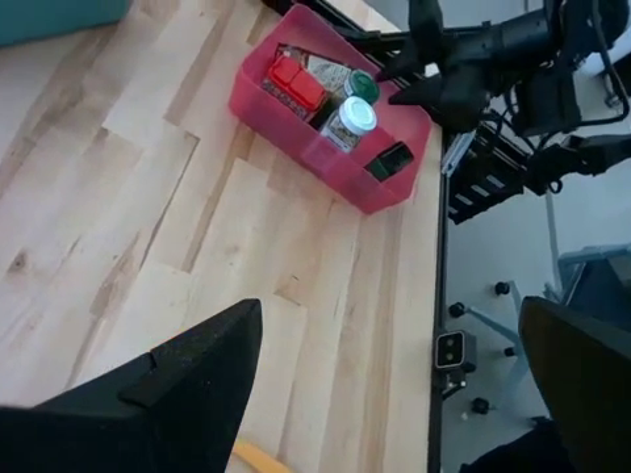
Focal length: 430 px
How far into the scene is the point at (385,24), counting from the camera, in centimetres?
77.6 cm
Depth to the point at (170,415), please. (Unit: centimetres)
6.7 cm
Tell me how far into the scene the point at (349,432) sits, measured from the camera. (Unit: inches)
17.5 in
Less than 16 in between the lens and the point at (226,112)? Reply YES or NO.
NO
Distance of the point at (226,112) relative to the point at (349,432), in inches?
15.5 in
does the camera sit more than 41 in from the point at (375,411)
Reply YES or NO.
NO
